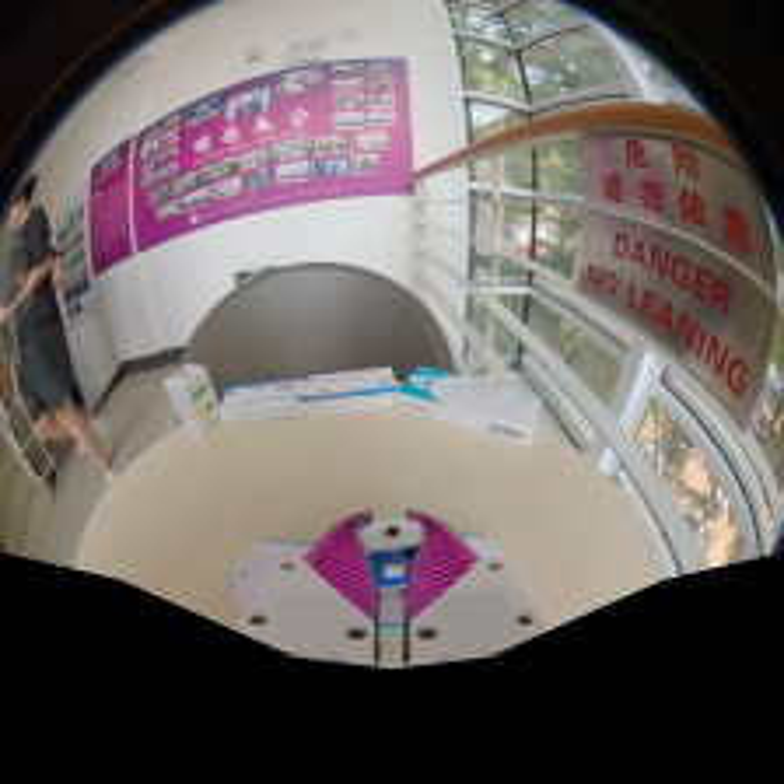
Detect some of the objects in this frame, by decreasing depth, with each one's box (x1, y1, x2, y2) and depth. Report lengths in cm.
gray chair: [182, 262, 455, 396]; 92.8 cm
teal and white box: [301, 368, 396, 416]; 36.6 cm
teal and white box: [217, 378, 304, 424]; 35.4 cm
teal and white box: [399, 368, 539, 444]; 34.3 cm

